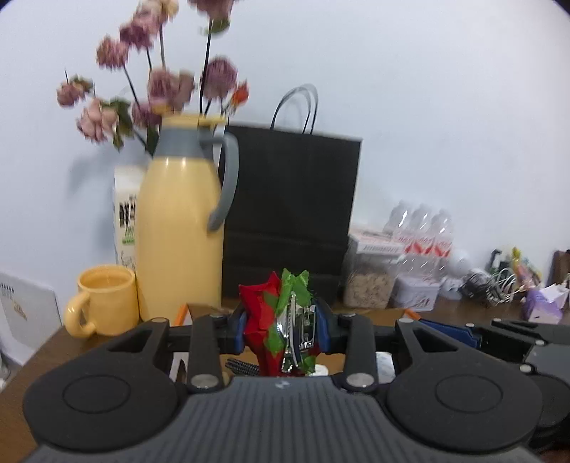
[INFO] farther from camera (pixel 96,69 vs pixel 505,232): Pixel 505,232.
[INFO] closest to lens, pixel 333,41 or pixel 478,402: Pixel 478,402.
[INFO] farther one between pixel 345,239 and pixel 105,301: Pixel 345,239.
